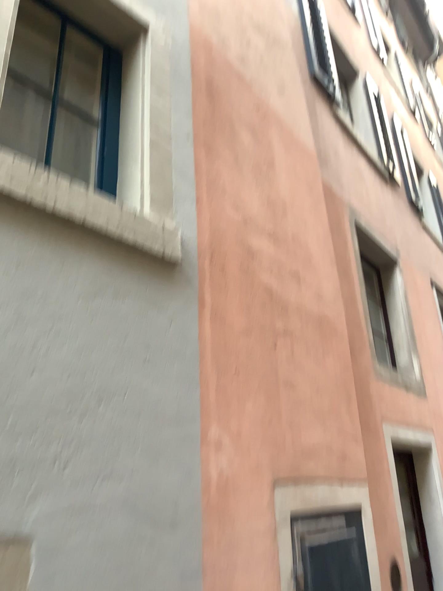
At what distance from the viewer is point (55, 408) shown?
136 cm

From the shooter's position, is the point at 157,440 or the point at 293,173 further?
the point at 293,173

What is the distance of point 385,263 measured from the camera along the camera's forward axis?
187 inches

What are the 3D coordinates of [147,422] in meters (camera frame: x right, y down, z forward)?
(-0.24, 0.41, 1.58)

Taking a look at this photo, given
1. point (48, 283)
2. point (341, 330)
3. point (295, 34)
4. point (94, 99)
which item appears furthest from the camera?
point (295, 34)

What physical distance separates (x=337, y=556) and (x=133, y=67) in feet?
7.75

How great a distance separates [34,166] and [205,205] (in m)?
0.72

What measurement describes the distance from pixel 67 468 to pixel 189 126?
1547 millimetres

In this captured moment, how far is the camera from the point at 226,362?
1.95 meters

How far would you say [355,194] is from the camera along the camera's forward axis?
4.54 meters

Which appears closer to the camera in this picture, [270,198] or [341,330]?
[270,198]

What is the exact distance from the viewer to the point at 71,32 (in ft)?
6.93

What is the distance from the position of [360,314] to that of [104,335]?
2.43 metres

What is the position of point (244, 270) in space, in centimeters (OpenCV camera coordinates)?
(10, -11, 225)

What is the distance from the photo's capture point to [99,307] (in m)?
1.56

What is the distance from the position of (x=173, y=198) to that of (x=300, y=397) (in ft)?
3.59

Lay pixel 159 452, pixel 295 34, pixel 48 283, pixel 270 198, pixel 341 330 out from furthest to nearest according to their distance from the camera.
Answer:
pixel 295 34, pixel 341 330, pixel 270 198, pixel 159 452, pixel 48 283

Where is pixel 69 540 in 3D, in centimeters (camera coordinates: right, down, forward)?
(-40, 64, 128)

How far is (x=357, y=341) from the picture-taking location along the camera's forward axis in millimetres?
3307

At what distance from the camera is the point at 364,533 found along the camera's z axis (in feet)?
8.15

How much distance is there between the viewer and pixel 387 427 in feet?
12.3

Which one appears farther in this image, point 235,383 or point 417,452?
point 417,452

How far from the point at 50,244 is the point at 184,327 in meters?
0.57
